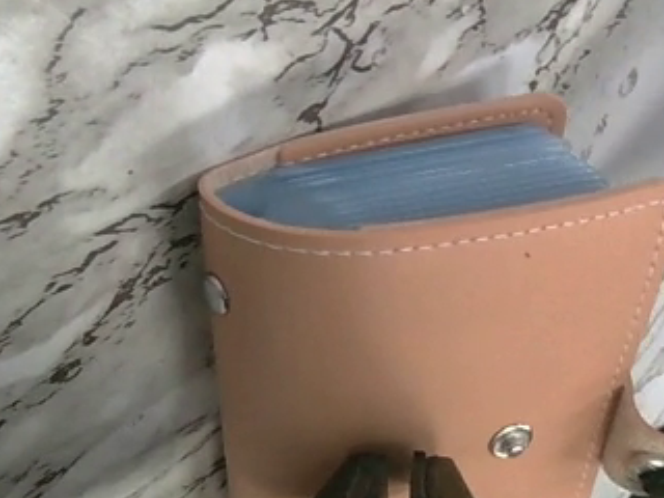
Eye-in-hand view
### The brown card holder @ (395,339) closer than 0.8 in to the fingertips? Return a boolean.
False

